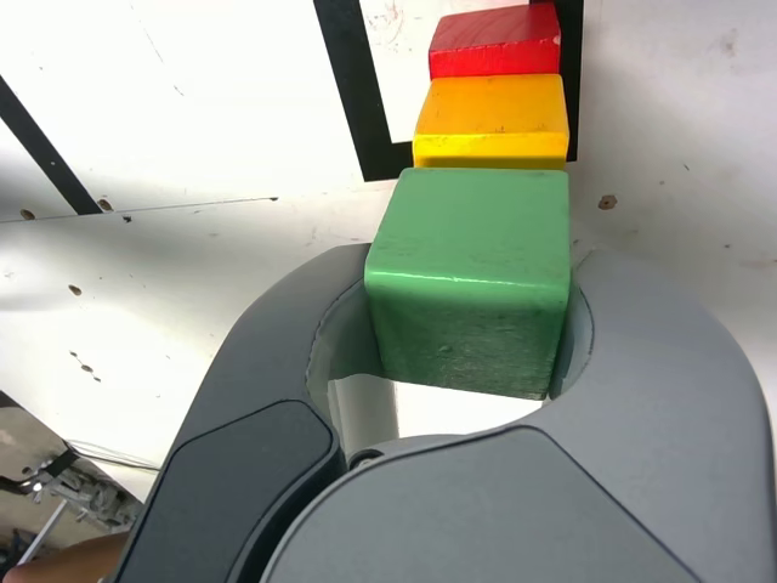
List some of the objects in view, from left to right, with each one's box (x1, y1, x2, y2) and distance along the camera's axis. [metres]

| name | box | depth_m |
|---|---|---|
| yellow block | [413, 75, 569, 169] | 0.127 |
| red block | [429, 2, 561, 79] | 0.142 |

